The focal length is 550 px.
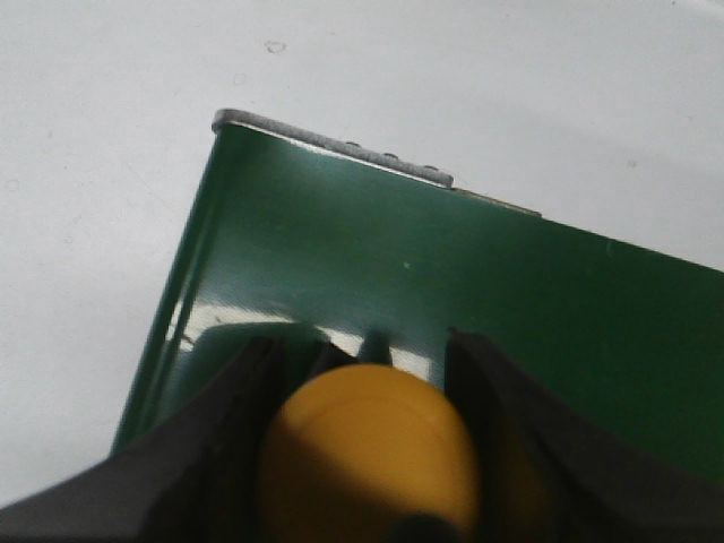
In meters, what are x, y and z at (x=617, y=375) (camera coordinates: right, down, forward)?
(0.081, 0.041, 0.179)

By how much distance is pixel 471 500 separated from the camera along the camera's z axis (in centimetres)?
9.9

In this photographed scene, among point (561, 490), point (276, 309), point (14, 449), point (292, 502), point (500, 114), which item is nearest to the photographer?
point (561, 490)

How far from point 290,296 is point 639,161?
0.657ft

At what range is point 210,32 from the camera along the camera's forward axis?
0.257 meters

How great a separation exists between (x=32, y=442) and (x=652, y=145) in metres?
0.306

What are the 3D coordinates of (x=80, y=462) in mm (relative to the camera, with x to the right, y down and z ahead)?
(-110, 84, 218)

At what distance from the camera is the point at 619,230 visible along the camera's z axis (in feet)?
0.886

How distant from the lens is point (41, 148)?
23.7 centimetres

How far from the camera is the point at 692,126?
0.929ft

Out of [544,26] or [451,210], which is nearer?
[451,210]

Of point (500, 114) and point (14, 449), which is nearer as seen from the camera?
point (14, 449)

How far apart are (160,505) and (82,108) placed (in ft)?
0.731

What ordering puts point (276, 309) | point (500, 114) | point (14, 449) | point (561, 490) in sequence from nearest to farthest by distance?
1. point (561, 490)
2. point (276, 309)
3. point (14, 449)
4. point (500, 114)

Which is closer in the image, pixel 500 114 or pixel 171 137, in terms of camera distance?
pixel 171 137

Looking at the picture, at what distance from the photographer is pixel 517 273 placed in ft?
0.595

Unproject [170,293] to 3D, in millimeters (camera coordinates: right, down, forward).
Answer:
(-58, 14, 168)

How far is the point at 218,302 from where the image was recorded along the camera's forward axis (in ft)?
0.549

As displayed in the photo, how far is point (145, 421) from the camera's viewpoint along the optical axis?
0.158 meters

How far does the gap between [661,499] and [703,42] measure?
30.4 centimetres

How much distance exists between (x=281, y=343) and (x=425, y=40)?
0.647 ft

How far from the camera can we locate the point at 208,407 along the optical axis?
9.0 centimetres

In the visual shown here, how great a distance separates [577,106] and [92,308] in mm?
241
